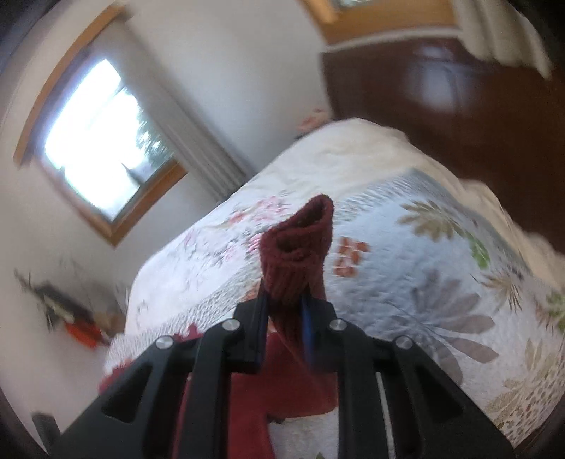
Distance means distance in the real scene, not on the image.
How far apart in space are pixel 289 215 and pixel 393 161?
453 mm

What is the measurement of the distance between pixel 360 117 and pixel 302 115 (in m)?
0.880

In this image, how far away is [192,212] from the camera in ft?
6.716

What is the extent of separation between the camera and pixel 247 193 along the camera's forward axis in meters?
1.211

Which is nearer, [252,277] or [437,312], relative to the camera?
[437,312]

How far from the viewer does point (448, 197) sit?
0.441m

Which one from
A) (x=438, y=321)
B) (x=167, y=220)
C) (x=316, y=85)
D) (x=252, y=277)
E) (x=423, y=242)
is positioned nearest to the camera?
(x=438, y=321)

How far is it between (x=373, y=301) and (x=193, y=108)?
6.176 feet

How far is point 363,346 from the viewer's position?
0.211 feet

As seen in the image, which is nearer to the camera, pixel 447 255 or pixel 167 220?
pixel 447 255

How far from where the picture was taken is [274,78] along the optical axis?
1.525 metres

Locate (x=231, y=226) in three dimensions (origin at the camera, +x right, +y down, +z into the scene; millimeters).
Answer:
(-278, -34, 1118)

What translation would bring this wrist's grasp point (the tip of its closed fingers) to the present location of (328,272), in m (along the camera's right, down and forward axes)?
(0.083, 0.040, 0.272)

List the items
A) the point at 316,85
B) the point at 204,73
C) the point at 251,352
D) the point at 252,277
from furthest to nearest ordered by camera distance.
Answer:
the point at 316,85 > the point at 204,73 > the point at 252,277 > the point at 251,352

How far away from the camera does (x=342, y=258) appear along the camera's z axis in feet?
1.307

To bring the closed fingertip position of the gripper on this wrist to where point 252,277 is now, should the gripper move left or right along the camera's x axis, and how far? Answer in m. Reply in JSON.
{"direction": "left", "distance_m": 0.077}

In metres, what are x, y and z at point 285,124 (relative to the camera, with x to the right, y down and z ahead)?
(0.012, -0.984, 1.803)

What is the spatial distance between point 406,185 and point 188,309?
0.798m

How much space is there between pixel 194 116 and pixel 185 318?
160.6 cm

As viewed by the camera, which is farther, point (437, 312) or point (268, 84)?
point (268, 84)

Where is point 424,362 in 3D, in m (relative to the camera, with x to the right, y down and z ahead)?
(0.050, 0.046, 0.055)

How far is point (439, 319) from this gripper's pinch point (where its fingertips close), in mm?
276

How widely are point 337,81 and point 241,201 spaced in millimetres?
952

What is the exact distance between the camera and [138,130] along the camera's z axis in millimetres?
1528

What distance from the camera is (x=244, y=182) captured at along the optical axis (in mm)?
1912

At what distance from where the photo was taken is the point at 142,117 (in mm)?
1464

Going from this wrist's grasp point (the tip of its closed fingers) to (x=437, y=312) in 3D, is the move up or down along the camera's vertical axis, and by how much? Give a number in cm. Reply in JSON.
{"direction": "down", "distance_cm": 8.6}
